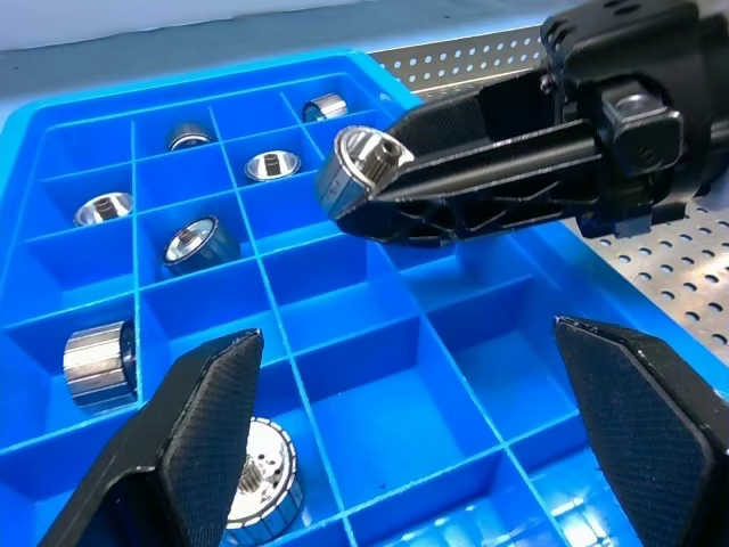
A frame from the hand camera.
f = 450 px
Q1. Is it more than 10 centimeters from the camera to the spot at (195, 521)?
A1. no

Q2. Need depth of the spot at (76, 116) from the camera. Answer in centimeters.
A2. 27.1 centimeters from the camera.

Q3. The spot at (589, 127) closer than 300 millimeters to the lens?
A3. yes

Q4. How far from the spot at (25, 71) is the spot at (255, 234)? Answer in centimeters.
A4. I'd say 40.0 centimeters.

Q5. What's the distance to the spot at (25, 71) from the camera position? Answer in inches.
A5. I'd say 17.6 inches.

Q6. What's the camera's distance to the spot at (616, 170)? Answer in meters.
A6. Looks like 0.112 meters.

